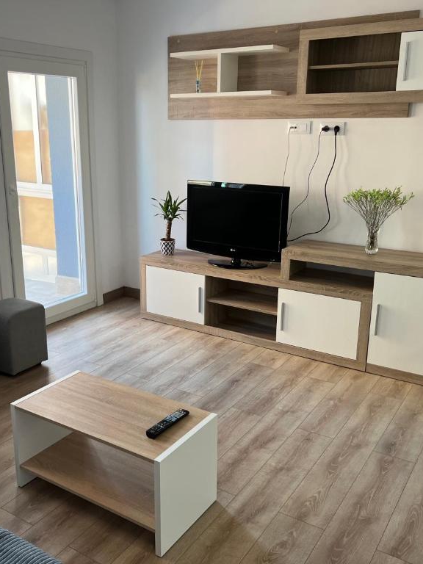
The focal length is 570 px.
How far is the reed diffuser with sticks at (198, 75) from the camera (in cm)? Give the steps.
Opposite edges: (199, 60), (196, 93)
True size across the line of sight ≈ 25.4 cm
Size in pixels = √((199 − 196)² + (93 − 60)²) = 33 px
Distance from the camera = focal length × true size ÷ size in pixels = 570 × 25.4 ÷ 33 = 438.7 cm
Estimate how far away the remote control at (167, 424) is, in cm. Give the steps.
Opposite edges: (147, 437), (186, 409)
True size across the line of sight ≈ 19.0 cm
Size in pixels = √((186 − 147)² + (437 − 409)²) = 48 px
Distance from the camera = focal length × true size ÷ size in pixels = 570 × 19.0 ÷ 48 = 225.6 cm
